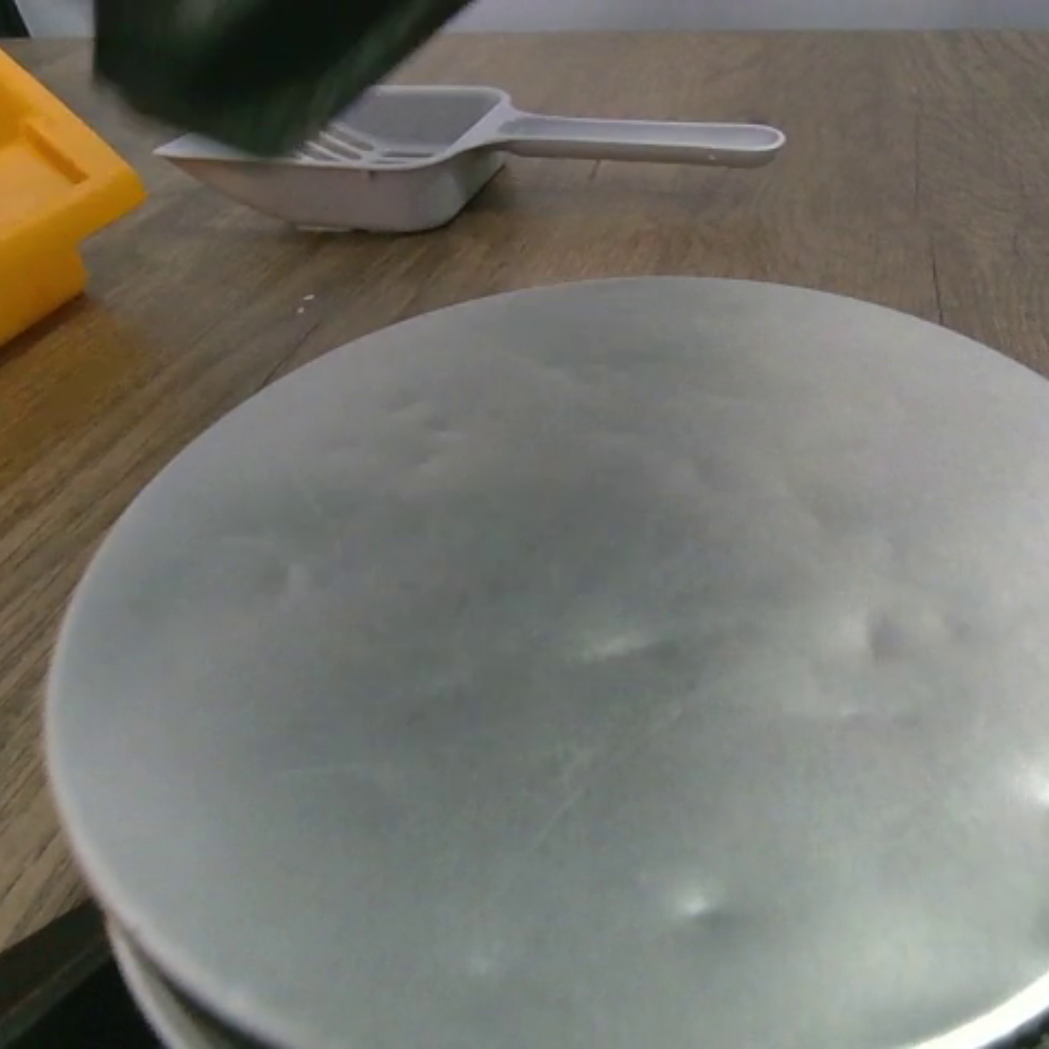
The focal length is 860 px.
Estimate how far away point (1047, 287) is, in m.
0.23
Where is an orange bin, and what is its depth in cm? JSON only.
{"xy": [33, 180], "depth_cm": 21.8}
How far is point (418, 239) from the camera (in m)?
0.27
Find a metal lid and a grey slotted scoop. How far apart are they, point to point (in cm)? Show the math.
Metal lid: pixel (615, 665), depth ~ 5.7 cm
Grey slotted scoop: pixel (420, 130), depth ~ 32.8 cm
Gap in the image plane ~ 18.5 cm
Depth gap = 32.8 - 5.7 = 27.1 cm
Total distance = sqrt(gap in the image plane**2 + depth gap**2) = sqrt(18.5**2 + 27.1**2) = 32.8 cm
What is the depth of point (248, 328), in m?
0.23
